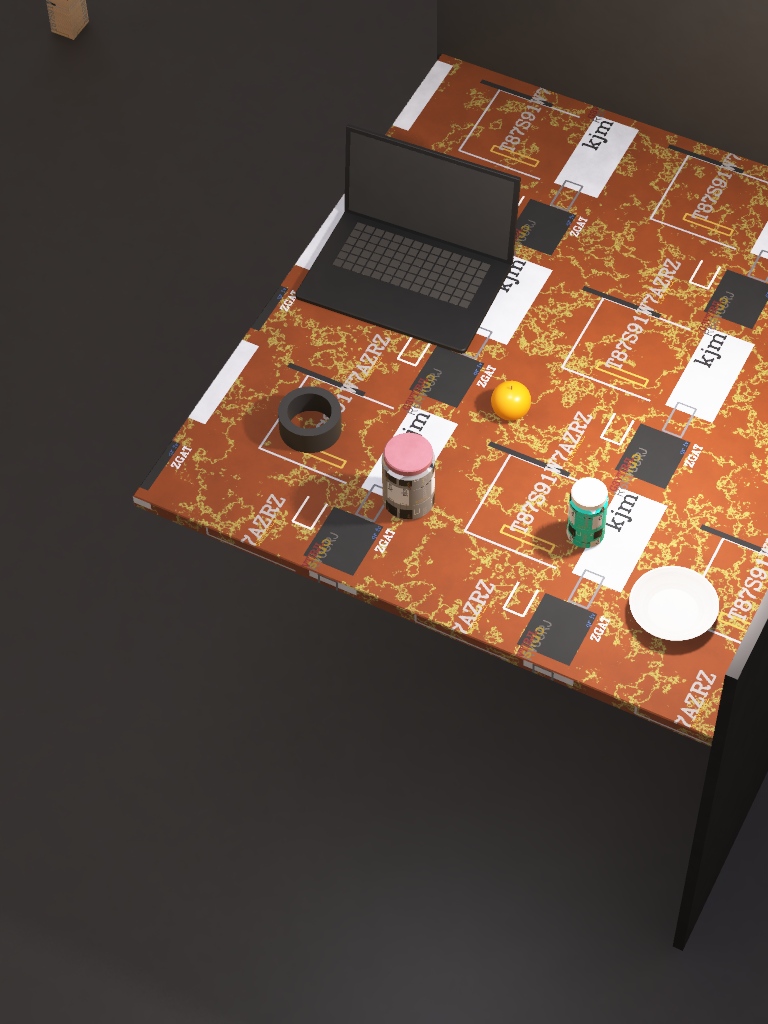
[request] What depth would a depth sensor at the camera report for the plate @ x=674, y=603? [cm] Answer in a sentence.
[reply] The scene depth at the plate @ x=674, y=603 is 389 cm.
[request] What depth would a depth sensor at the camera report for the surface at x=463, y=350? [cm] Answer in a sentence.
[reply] The scene depth at the surface at x=463, y=350 is 420 cm.
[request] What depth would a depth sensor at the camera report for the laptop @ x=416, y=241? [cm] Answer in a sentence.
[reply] The scene depth at the laptop @ x=416, y=241 is 435 cm.
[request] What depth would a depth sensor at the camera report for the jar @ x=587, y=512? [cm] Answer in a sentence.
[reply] The scene depth at the jar @ x=587, y=512 is 388 cm.
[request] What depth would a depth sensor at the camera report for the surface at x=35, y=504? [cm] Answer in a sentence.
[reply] The scene depth at the surface at x=35, y=504 is 494 cm.
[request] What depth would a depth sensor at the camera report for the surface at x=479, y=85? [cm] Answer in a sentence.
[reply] The scene depth at the surface at x=479, y=85 is 459 cm.
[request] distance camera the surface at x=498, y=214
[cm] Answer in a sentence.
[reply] The surface at x=498, y=214 is at a depth of 424 cm.
